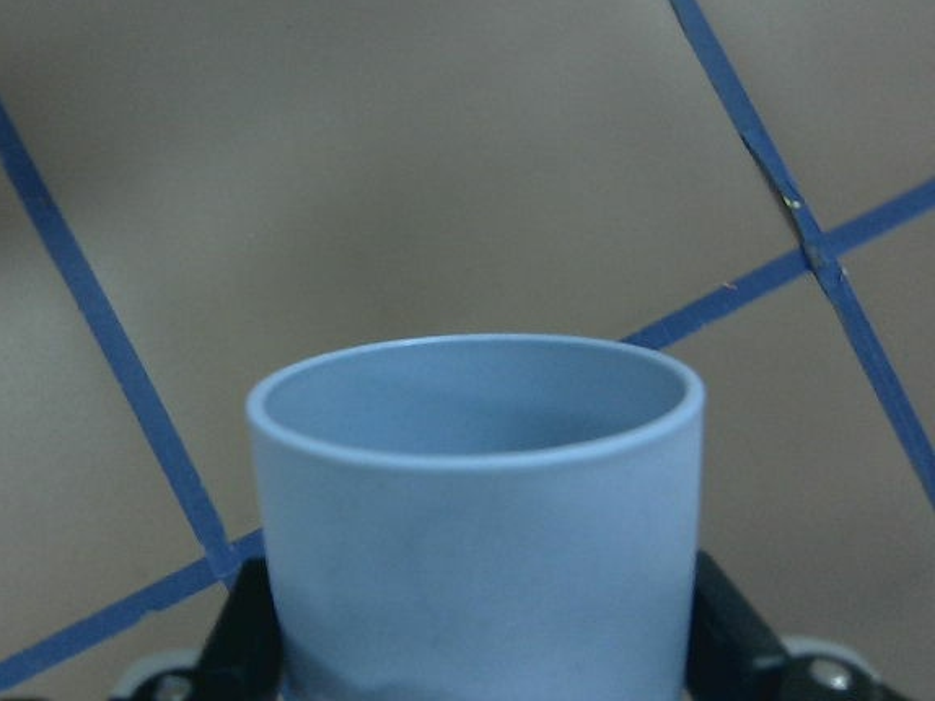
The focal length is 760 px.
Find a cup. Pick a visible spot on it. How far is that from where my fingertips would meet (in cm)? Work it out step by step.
Where the fingertips would meet: at (473, 585), depth ≈ 16.0 cm
Cup: at (474, 538), depth ≈ 11.0 cm
Ahead = object depth - fingertip depth = 11.0 - 16.0 = -5.0 cm
Right of the fingertips ≈ -0.4 cm
Down from the fingertips ≈ -2.5 cm
Total distance = √(ahead² + right² + down²) = √((-5.0)² + (-0.4)² + (-2.5)²) = 5.6 cm
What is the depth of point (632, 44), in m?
0.277
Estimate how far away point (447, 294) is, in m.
0.268
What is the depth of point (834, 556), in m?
0.274
